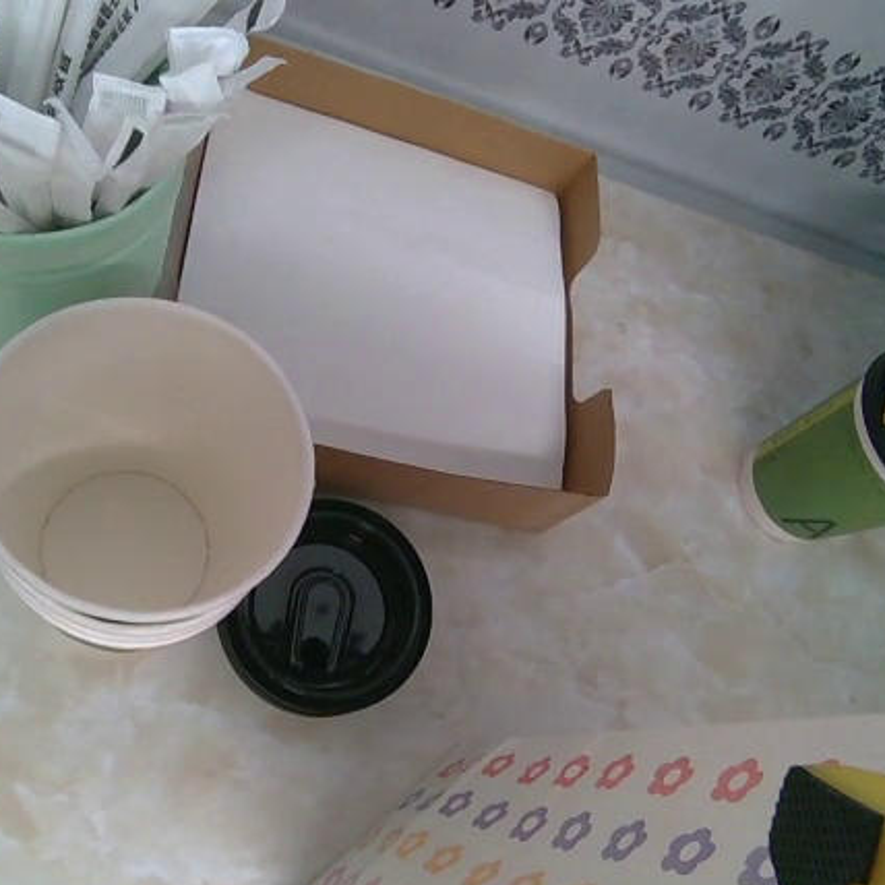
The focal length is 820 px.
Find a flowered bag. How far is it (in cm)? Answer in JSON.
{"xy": [652, 869], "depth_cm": 19.3}
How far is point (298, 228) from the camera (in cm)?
40.4
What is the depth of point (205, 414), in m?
0.259
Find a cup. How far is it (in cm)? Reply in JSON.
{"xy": [801, 472], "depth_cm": 43.4}
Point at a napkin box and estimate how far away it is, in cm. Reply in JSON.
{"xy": [383, 290], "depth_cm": 41.0}
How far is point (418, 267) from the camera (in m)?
0.421
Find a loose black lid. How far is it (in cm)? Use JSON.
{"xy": [325, 604], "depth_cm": 35.4}
